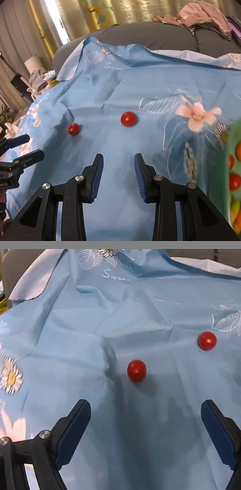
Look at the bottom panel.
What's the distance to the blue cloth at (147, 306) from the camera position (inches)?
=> 10.5 inches.
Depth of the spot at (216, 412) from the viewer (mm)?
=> 85 millimeters.
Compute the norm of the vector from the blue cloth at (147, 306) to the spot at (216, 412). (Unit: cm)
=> 23.0 centimeters.
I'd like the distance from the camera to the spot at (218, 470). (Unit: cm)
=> 12.9 centimeters.
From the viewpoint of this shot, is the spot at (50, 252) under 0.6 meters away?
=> Yes.
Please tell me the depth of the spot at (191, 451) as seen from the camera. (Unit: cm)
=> 15.1 centimeters.
